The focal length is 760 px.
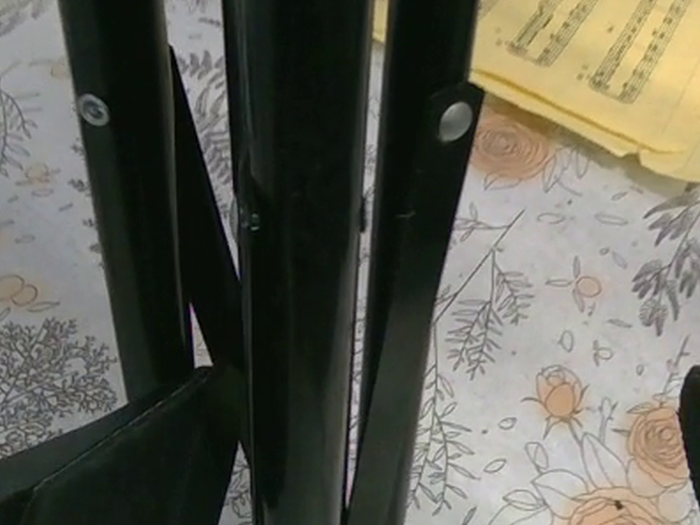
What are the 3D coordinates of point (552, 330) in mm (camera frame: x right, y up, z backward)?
(73, -24, -266)

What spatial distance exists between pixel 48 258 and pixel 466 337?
0.151 metres

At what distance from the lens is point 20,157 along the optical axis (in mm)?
314

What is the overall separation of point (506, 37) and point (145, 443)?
291 mm

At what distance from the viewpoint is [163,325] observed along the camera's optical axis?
136mm

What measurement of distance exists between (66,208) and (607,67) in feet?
0.778

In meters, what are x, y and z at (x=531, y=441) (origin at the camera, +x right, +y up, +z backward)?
(0.060, -0.059, -0.243)

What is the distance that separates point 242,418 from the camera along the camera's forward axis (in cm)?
15.4

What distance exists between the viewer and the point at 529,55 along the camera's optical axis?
0.343 m

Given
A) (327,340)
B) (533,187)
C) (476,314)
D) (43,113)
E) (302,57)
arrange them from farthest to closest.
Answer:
(43,113) → (533,187) → (476,314) → (327,340) → (302,57)

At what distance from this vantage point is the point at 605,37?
0.351m

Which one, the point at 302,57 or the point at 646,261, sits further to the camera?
the point at 646,261

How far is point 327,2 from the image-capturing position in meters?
0.081

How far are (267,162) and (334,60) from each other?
1.5 cm

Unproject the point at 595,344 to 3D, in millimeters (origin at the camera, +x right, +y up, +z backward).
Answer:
(88, -29, -262)

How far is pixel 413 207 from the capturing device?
117mm

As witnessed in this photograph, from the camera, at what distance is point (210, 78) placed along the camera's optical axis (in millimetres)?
338

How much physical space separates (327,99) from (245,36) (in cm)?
1.1

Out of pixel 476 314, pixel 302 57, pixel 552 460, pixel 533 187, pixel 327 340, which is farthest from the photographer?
pixel 533 187

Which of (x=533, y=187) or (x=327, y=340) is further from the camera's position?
(x=533, y=187)

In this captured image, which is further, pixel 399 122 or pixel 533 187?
pixel 533 187

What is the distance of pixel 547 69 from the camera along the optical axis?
338mm

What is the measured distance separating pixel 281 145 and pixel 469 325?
0.189 meters
